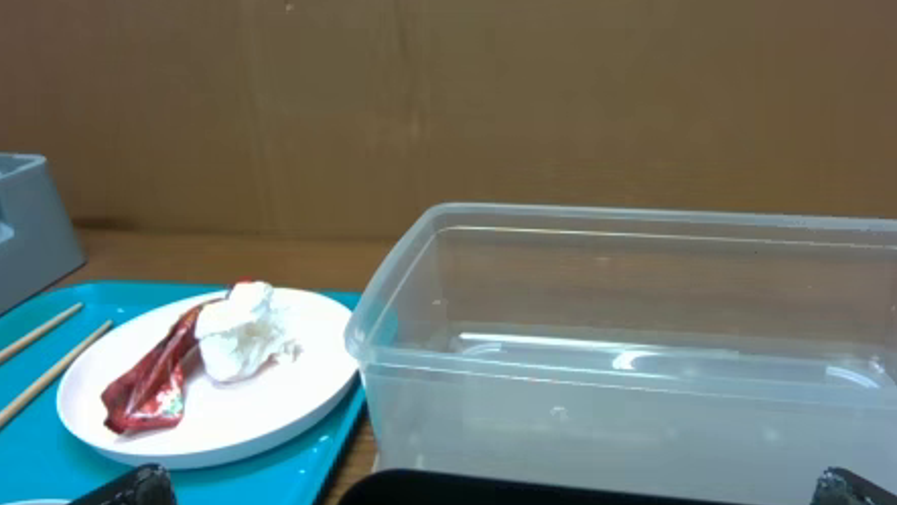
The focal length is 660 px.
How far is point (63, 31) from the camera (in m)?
0.610
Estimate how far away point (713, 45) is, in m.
0.538
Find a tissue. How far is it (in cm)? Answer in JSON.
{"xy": [248, 329], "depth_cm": 42.4}
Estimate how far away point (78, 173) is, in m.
0.680
